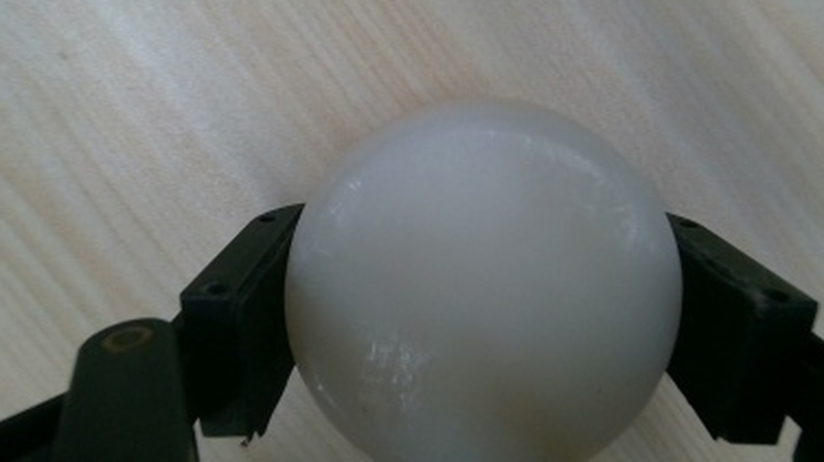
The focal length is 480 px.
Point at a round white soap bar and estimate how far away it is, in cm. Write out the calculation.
Position in the image: (485, 270)
Opposite edges: (288, 281), (680, 281)
Size in the image = 680 − 288 = 392 px
Physical size ≈ 6.2 cm
Depth = focal length × physical size / size in the image = 480 × 6.2 / 392 = 7.6 cm
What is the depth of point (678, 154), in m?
0.105
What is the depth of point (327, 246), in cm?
7.4
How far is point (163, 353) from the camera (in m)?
0.061
